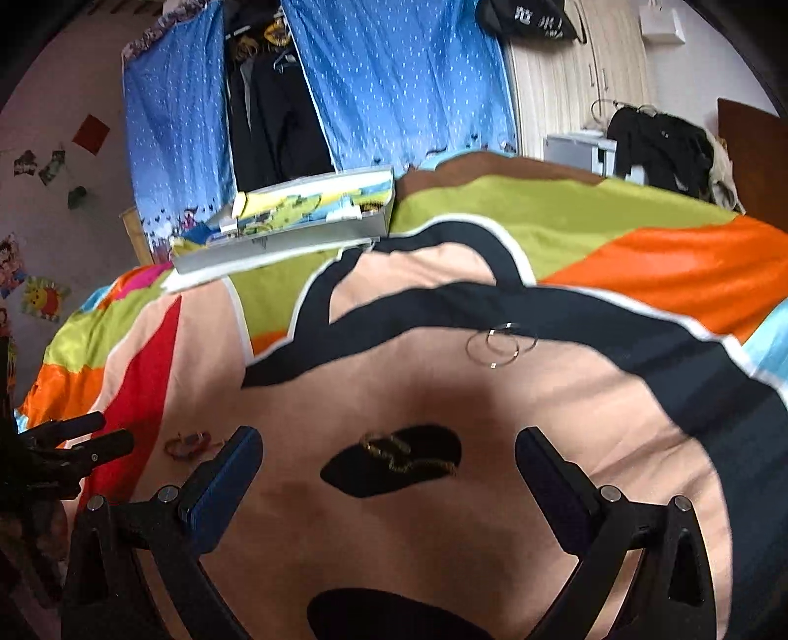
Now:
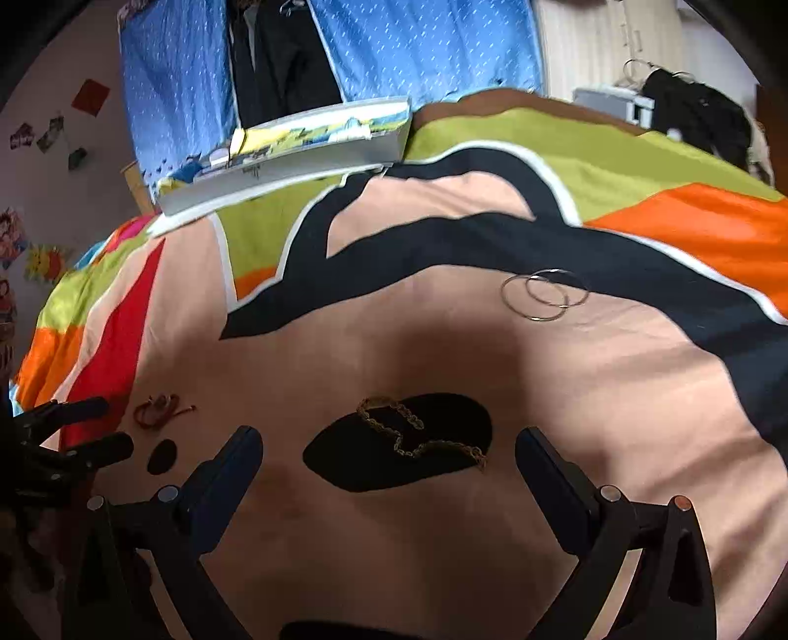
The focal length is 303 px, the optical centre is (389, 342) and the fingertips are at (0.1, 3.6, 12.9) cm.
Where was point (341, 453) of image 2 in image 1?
[348, 471]
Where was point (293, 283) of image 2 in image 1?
[302, 343]
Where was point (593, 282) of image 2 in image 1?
[541, 331]
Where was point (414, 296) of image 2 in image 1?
[399, 352]
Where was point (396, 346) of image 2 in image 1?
[386, 392]
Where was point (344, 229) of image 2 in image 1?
[342, 298]
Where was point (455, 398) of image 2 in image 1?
[433, 428]
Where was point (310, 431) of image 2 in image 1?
[324, 456]
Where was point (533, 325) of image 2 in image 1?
[491, 369]
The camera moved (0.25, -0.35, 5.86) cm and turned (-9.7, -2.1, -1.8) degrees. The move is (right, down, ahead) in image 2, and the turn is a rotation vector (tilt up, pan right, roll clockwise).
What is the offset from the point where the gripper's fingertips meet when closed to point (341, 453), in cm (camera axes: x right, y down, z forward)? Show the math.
Same point in image 1: (348, 471)
Lens distortion: too large to triangulate
Depth by eye ≈ 15.6 cm
Right of the camera ≈ -2.6 cm
Down from the camera ≈ 6.1 cm
Offset = (right, down, depth) − fingertips = (-2.6, 6.1, 15.6) − (0.1, 3.6, 12.9) = (-2.7, 2.5, 2.7) cm
Would the fingertips close on that exact spot? no
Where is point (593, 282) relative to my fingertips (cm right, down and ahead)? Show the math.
Same point in image 1: (541, 331)
Lens distortion: too large to triangulate
Depth by eye ≈ 16.3 cm
Right of the camera ≈ 13.4 cm
Down from the camera ≈ -3.9 cm
Offset = (right, down, depth) − fingertips = (13.4, -3.9, 16.3) − (0.1, 3.6, 12.9) = (13.3, -7.5, 3.4) cm
Would the fingertips close on that exact spot? no
